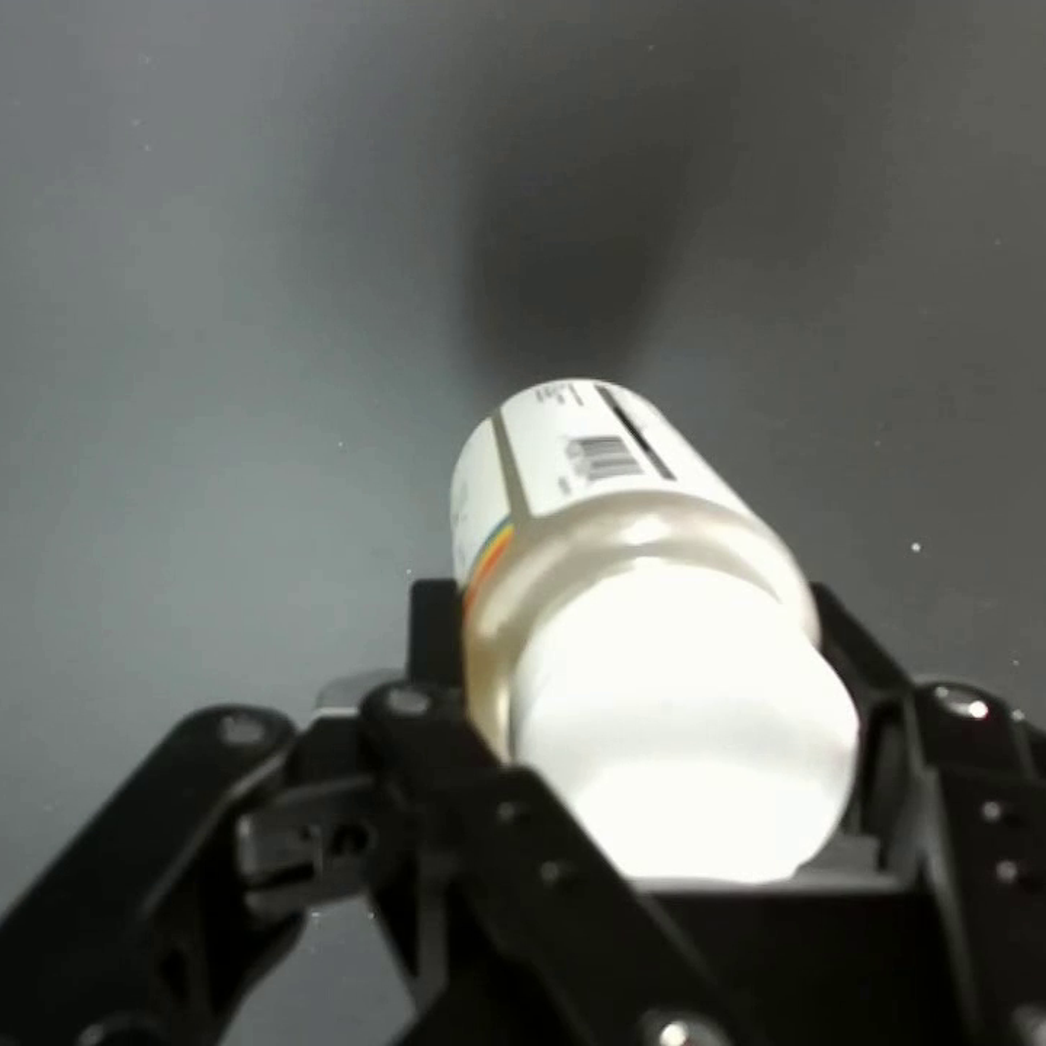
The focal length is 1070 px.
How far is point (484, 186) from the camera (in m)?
0.264
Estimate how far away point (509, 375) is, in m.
0.285
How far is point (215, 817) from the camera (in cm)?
10.3
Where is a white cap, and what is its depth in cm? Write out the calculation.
Location: (682, 706)
Edges: (572, 598), (812, 855)
Span in the image = sqrt((812 - 572)^2 + (855 - 598)^2) = 352 px
Actual span ≈ 4.4 cm
Distance from the camera = focal length * actual span / span in the image = 1070 * 4.4 / 352 = 13.4 cm
